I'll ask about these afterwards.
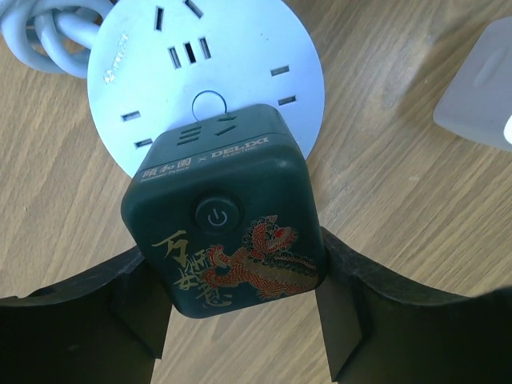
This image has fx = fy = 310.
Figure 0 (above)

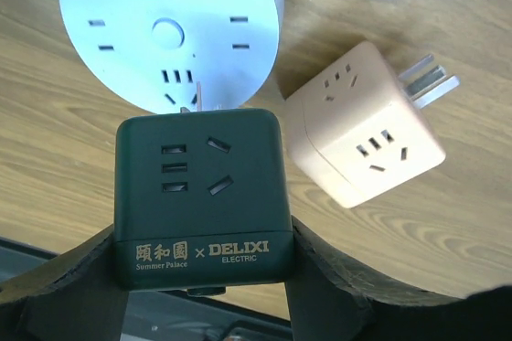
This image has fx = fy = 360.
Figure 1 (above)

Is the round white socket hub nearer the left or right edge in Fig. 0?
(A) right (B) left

(B)

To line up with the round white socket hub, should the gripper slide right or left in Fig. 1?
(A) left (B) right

(A)

